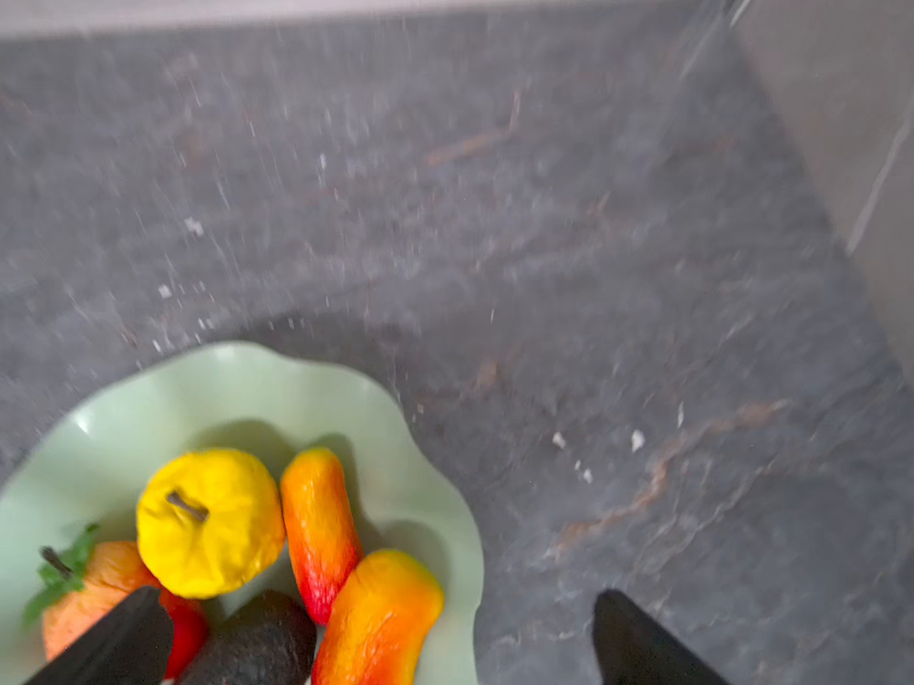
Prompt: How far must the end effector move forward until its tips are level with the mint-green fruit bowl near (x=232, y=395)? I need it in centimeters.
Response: 13.5 cm

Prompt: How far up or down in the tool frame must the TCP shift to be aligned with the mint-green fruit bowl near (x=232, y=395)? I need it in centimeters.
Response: 3.1 cm down

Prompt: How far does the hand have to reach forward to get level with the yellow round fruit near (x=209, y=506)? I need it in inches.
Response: 3.4 in

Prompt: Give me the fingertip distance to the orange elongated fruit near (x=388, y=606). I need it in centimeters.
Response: 9.5 cm

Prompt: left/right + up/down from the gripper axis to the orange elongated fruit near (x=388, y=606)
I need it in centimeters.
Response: 0.3 cm left / 7.7 cm down

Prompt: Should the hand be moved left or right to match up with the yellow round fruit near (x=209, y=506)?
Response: Left

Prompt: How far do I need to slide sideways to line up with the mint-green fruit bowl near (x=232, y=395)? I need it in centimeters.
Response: 8.7 cm left

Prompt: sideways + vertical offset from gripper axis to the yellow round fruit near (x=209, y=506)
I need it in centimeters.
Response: 8.5 cm left / 5.7 cm down

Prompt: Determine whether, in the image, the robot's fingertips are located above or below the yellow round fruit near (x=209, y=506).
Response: Below

